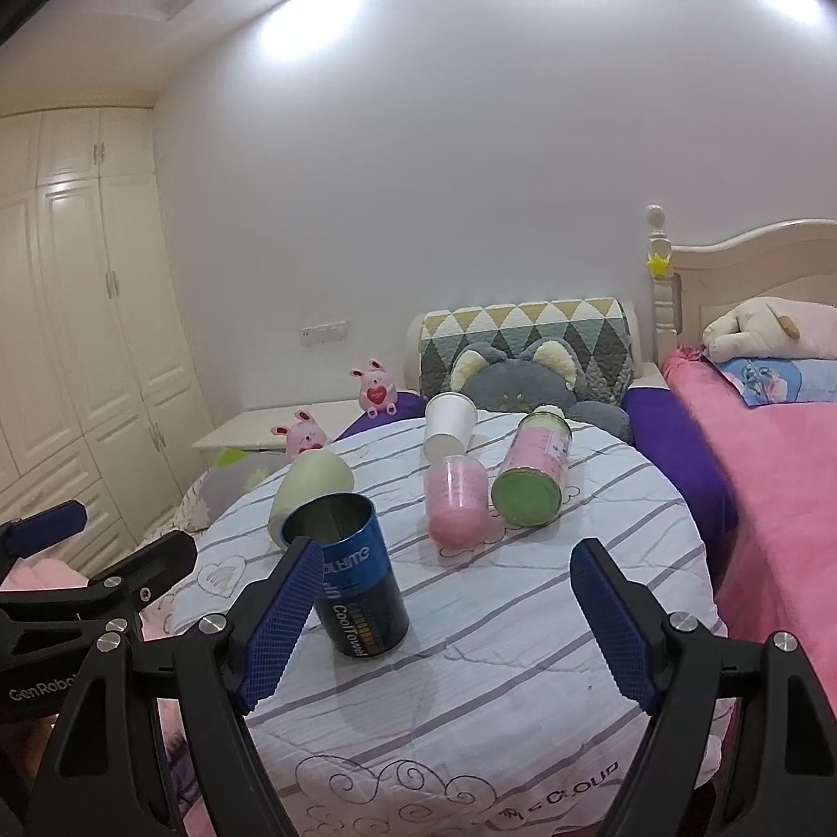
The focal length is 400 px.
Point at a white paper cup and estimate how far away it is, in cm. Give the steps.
Pixel: (447, 423)
Endpoints: (425, 426), (473, 429)
Size in the image = sqrt((473 - 425)^2 + (429 - 426)^2) = 48 px
Physical size ≈ 6.2 cm
Depth = focal length * physical size / size in the image = 400 * 6.2 / 48 = 51.7 cm
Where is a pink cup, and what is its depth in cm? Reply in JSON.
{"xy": [458, 507], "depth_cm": 33.2}
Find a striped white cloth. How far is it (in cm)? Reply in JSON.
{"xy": [516, 645], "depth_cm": 24.4}
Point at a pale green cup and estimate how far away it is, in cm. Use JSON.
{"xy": [310, 485], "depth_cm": 38.4}
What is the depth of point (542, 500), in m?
0.346
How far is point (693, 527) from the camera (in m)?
0.314
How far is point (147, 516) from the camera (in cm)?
157.3
